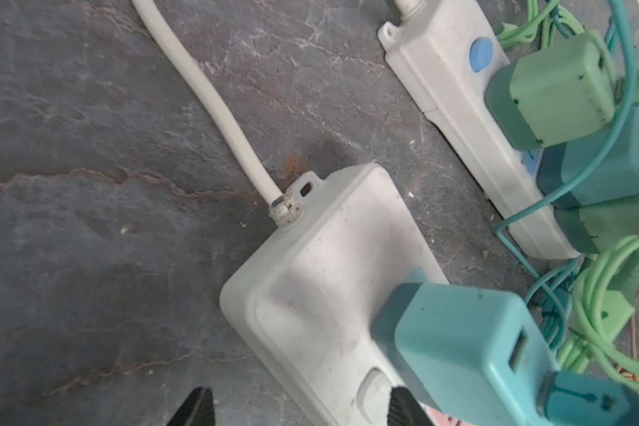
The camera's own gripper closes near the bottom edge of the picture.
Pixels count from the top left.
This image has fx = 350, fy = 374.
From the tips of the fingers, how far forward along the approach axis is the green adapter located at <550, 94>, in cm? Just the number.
10.4

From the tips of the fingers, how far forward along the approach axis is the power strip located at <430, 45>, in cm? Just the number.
12.1

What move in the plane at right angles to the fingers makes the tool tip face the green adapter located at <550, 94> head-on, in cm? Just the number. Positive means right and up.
[12.0, 6.1]

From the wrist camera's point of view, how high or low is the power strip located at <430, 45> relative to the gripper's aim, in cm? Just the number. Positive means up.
8.0

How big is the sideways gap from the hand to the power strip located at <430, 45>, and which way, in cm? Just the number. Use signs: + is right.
6.7

